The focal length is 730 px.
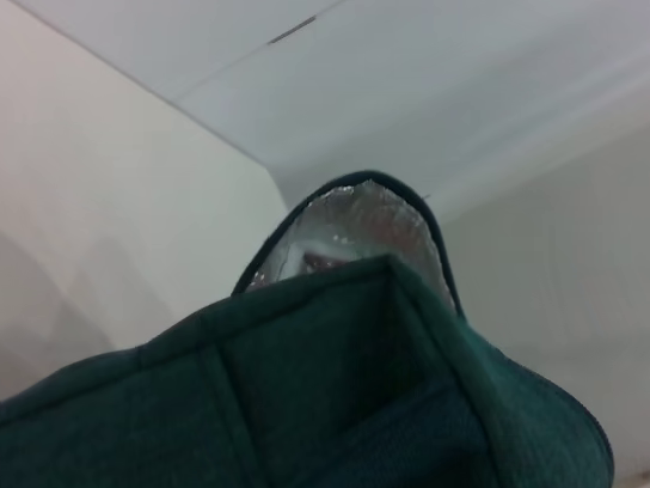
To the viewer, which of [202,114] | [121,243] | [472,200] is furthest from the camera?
[472,200]

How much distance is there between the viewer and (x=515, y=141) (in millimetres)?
1175

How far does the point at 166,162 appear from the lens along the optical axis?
0.577m

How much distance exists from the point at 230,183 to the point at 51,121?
28.3 centimetres

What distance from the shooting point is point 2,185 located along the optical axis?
0.360 metres

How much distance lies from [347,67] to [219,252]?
23.2cm

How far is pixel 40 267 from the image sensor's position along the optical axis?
14.17 inches

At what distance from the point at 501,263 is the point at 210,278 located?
1047mm

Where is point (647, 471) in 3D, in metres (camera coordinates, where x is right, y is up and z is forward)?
(0.644, -0.456, 1.458)

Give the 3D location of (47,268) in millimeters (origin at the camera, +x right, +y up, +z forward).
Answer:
(-137, -12, 365)

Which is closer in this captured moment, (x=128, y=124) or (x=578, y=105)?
(x=128, y=124)

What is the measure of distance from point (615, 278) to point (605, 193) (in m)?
0.172

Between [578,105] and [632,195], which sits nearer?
[578,105]

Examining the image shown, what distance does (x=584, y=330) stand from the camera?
4.833 feet

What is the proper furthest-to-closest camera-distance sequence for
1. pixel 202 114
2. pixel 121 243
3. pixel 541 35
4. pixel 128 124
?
1. pixel 541 35
2. pixel 202 114
3. pixel 128 124
4. pixel 121 243

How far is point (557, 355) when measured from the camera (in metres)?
1.482

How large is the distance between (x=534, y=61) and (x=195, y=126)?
1.420ft

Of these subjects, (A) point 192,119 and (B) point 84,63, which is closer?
(B) point 84,63

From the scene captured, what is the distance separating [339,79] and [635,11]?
38.1 centimetres

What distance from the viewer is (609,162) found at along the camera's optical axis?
146.3cm

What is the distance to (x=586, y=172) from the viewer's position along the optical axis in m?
1.473

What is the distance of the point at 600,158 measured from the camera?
57.76 inches

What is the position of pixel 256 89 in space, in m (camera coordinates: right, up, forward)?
(-0.063, 0.143, 0.674)
